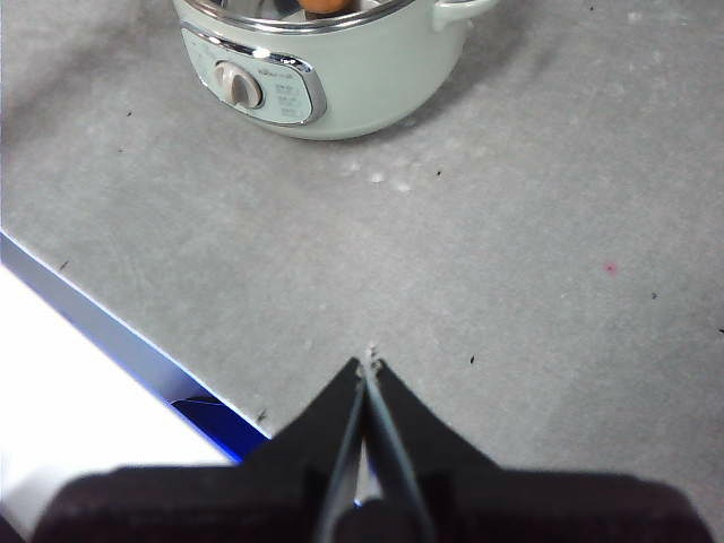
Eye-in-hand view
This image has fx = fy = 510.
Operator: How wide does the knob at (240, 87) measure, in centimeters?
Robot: approx. 4.1 centimeters
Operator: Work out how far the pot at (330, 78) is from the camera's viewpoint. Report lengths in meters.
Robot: approx. 0.366 meters
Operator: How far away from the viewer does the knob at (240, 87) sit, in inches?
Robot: approx. 14.8 inches
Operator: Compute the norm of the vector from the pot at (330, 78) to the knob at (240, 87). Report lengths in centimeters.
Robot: approx. 6.8 centimeters
